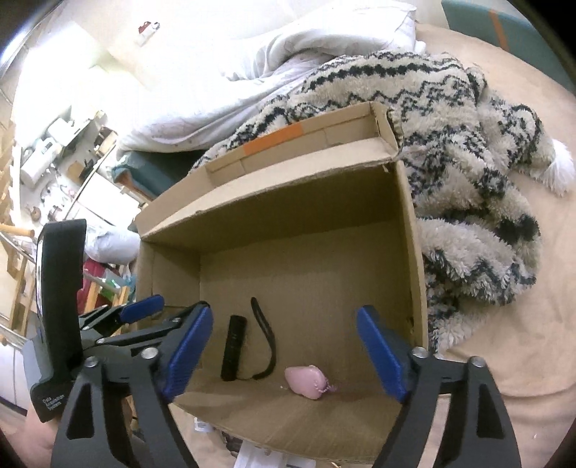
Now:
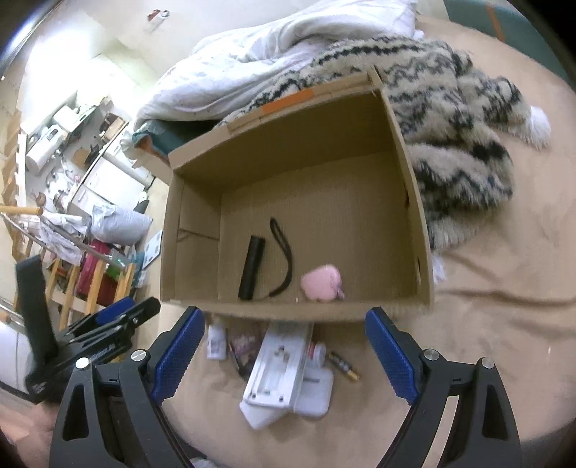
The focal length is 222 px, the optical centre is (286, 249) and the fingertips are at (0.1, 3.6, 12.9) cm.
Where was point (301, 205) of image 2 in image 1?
[285, 285]
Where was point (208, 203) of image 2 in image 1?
[185, 269]
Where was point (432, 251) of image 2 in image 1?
[432, 354]
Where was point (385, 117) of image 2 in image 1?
[397, 196]
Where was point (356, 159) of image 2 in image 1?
[353, 230]
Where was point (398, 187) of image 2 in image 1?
[401, 272]
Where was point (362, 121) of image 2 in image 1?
[365, 192]
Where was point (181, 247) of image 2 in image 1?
[156, 322]
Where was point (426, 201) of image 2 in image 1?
[433, 295]
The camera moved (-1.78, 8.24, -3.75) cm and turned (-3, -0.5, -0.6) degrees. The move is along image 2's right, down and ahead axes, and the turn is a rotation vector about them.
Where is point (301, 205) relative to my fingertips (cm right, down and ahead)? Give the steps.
In image 1: (285, 285)
Lens distortion: small
Corrected for the turn = (285, 285) rotated by (3, 0.5, 0.6) degrees = (287, 273)
Shift in y = 273 - 205 = 68 px
Pixels from centre = 273 - 249 = 24 px
Depth = (focal length * move down - pixels from centre * move ahead) / shift = (222 * 8.24 - 24 * (-3.75)) / 68 = (1829.28 - (-90)) / 68 = 1919.28 / 68 = 28.2 cm
Right of the camera = (x - centre x) * depth / focal length = (301 - 286) * 28.2 / 222 = 1.9 cm
Down from the camera = (y - centre y) * depth / focal length = (205 - 249) * 28.2 / 222 = -5.6 cm
Offset = (right, down, depth) - fingertips = (1.9, -5.6, 28.2) - (0.1, 3.6, 12.9) = (1.8, -9.2, 15.3) cm
Would closing now pinch that exact spot? no
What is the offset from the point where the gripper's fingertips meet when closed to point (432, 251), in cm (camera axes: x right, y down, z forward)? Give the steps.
In image 1: (432, 354)
Lens distortion: too large to triangulate
Estimated depth ≈ 18.7 cm
Right of the camera ≈ 14.5 cm
Down from the camera ≈ 0.1 cm
Offset = (right, down, depth) - fingertips = (14.5, 0.1, 18.7) - (0.1, 3.6, 12.9) = (14.4, -3.5, 5.8) cm
Would closing now pinch that exact spot? no
